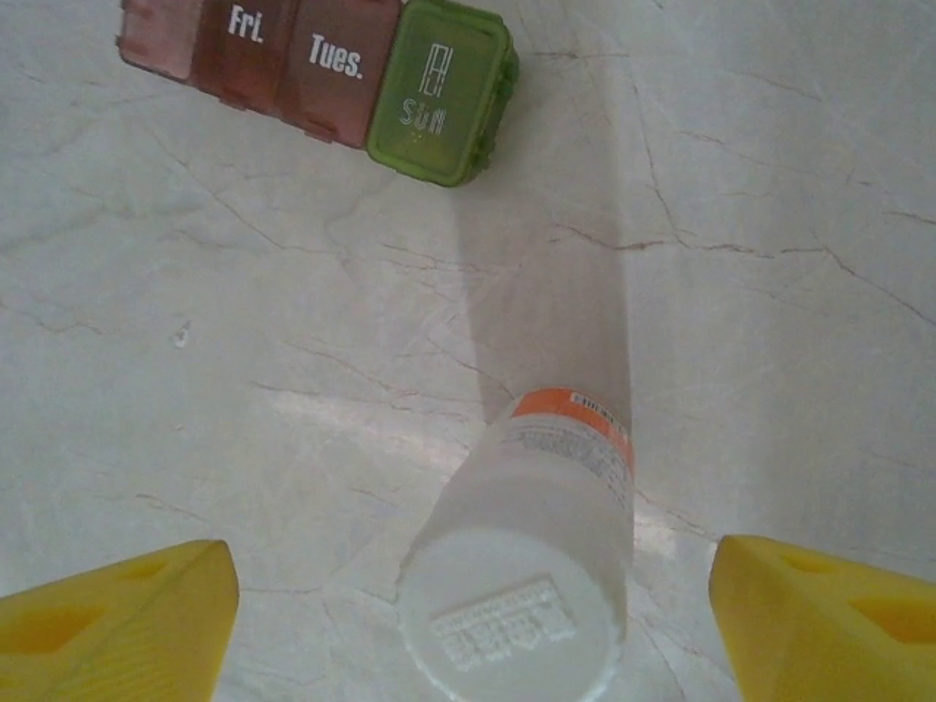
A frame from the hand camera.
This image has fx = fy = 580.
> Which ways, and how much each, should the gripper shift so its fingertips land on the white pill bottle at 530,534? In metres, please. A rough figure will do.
right: 0.01, up: 0.00, forward: 0.00
